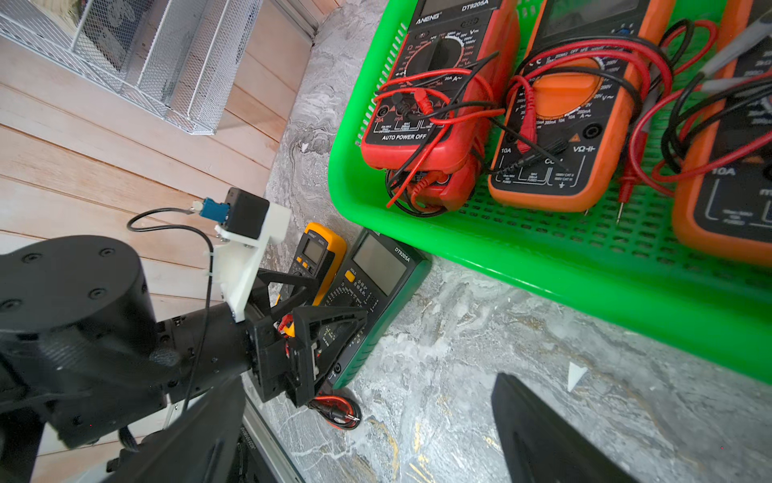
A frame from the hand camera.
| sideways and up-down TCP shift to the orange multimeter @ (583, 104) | 143 millimeters right and 82 millimeters up |
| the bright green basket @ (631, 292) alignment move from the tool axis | 106 millimeters right and 20 millimeters up |
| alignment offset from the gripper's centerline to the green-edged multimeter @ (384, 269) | 13 millimeters right and 66 millimeters down |
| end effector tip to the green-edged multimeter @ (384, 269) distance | 191 millimeters |
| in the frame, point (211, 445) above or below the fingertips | below |
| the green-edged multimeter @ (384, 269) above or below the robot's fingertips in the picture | above |
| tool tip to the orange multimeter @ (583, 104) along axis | 140 millimeters |
